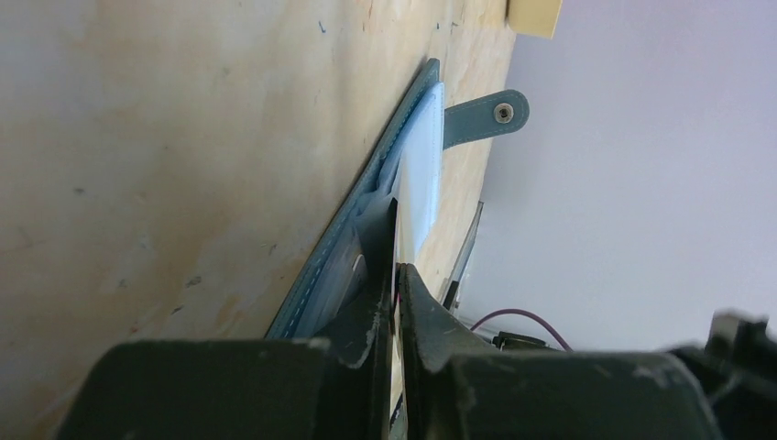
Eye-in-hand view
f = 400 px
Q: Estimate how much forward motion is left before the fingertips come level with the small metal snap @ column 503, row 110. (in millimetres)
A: 83
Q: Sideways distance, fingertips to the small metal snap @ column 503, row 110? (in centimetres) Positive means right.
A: +5.2
